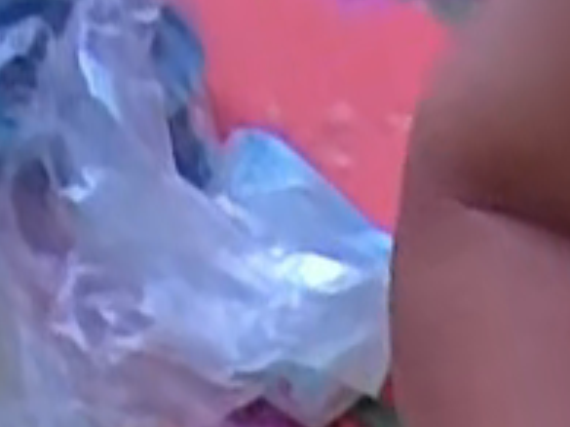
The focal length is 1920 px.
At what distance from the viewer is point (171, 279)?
0.759 metres

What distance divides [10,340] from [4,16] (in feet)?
0.618

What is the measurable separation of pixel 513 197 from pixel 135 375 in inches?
16.39

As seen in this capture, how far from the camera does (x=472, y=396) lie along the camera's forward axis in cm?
32.3

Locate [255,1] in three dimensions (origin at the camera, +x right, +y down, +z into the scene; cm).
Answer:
(-1.4, -10.5, 94.7)

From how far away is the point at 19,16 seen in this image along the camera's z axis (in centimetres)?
88.0

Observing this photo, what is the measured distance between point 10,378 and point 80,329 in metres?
0.052

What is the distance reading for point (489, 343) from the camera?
1.053 feet

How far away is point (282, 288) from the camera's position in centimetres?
73.4

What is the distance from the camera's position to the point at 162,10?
2.839ft

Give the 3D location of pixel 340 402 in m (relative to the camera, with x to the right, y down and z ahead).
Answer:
(0.024, 0.081, 0.830)

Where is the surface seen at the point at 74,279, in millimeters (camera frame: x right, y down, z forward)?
(-83, 26, 749)

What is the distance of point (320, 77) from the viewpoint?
0.951 metres

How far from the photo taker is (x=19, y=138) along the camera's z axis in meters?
0.829

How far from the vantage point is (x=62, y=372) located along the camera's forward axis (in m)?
0.723

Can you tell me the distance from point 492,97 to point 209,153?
545mm
